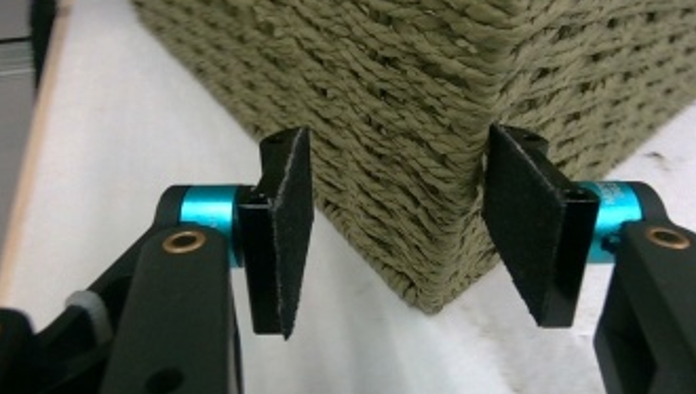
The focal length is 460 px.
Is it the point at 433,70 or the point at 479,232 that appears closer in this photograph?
the point at 433,70

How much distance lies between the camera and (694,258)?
6.7 cm

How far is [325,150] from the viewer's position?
0.518 feet

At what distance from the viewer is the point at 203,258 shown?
0.07 m

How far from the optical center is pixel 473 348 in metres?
0.14

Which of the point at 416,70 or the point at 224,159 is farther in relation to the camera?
the point at 224,159

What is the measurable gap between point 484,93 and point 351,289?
3.11 inches

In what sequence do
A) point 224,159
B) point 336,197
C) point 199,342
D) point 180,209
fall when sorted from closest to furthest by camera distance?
1. point 199,342
2. point 180,209
3. point 336,197
4. point 224,159

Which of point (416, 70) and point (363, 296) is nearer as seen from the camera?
point (416, 70)

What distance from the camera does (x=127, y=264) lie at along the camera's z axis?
0.08 metres

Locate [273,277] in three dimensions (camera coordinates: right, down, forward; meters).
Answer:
(-0.014, 0.015, 0.084)

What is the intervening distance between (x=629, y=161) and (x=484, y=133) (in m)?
0.13

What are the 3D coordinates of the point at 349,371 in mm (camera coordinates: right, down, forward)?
(0, 50, 132)

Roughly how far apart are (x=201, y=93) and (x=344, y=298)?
0.521 ft

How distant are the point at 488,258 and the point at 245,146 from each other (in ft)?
0.41

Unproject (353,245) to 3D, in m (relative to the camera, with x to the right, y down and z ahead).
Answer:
(0.002, 0.017, 0.163)

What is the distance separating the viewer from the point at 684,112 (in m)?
0.22

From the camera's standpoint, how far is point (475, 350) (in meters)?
0.14

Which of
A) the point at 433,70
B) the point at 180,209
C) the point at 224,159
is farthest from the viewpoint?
the point at 224,159

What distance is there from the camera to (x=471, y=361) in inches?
5.26

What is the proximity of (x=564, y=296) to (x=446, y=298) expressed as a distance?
0.204ft

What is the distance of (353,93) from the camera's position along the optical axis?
13.4 cm
